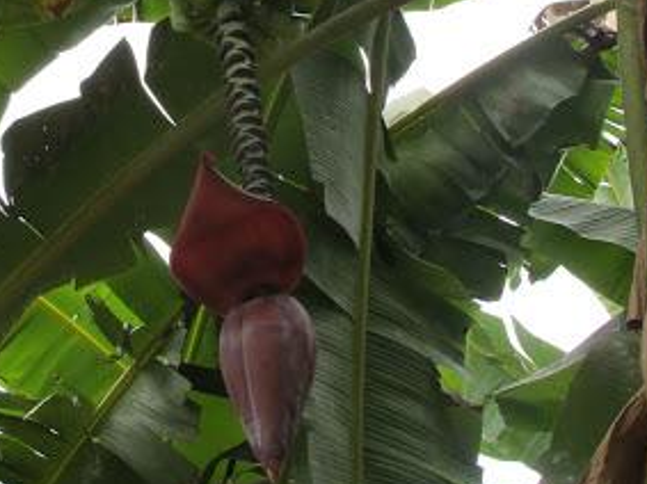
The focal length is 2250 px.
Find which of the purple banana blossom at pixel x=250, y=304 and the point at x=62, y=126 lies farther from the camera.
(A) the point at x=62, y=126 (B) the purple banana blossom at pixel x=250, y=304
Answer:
A
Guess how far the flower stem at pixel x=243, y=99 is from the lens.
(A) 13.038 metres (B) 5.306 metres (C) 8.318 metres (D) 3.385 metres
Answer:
D
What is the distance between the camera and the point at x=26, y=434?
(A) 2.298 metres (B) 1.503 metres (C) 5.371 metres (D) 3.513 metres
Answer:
C
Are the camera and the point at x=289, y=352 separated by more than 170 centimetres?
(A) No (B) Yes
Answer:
B
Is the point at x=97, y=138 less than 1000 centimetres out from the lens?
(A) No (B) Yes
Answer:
B
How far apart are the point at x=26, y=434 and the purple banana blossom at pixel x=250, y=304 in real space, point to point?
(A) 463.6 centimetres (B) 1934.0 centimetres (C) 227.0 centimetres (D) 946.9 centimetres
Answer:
C
